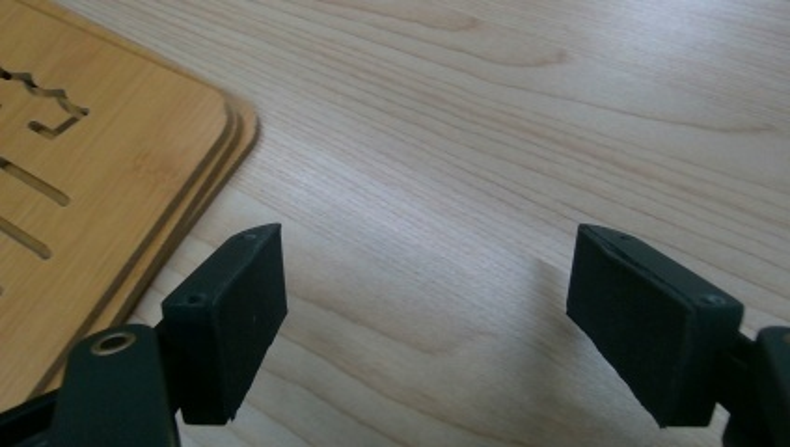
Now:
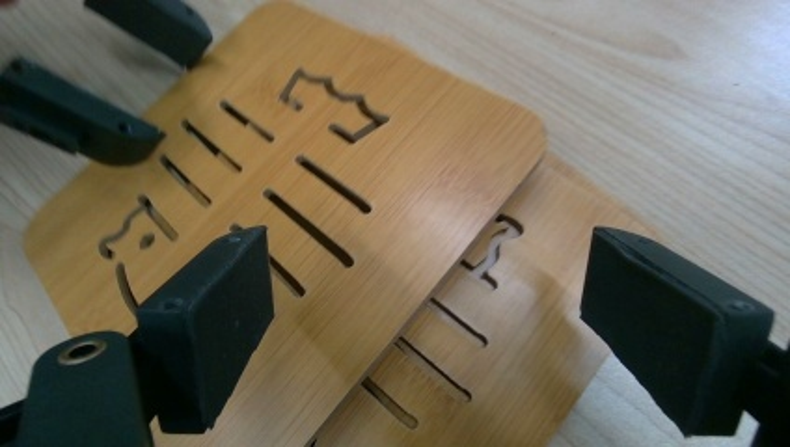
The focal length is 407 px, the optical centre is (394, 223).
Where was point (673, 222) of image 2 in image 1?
[271, 94]
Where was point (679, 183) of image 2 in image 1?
[278, 61]
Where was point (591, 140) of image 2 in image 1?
[207, 44]
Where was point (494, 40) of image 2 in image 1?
out of view
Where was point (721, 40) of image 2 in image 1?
out of view
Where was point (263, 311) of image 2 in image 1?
on the gripper
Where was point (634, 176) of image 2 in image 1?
[241, 64]
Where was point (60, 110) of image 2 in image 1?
moved
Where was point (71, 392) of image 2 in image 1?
on the gripper
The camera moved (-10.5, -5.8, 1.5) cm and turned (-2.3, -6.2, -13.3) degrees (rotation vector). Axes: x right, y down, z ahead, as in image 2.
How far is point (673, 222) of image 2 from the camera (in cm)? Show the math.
Match in image 1: (271, 94)
Lens distortion: small
With the camera's turn undone = (271, 94) rotated by (2.3, 6.2, 13.3) degrees = (350, 59)
Shift in x = 350 - 673 = -323 px
Pixels from centre = 350 - 394 = -44 px
Depth = (focal length * move right - pixels from centre * move ahead) / shift = (407 * (-10.5) - (-44) * 1.5) / (-323) = (-4273.5 - (-66)) / (-323) = -4207.5 / (-323) = 13.0 cm
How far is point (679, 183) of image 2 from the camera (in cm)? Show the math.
Match in image 1: (278, 61)
Lens distortion: small
With the camera's turn undone = (278, 61) rotated by (2.3, 6.2, 13.3) degrees = (364, 28)
Shift in x = 364 - 679 = -315 px
Pixels from centre = 364 - 394 = -30 px
Depth = (focal length * move right - pixels from centre * move ahead) / shift = (407 * (-10.5) - (-30) * 1.5) / (-315) = (-4273.5 - (-45)) / (-315) = -4228.5 / (-315) = 13.4 cm
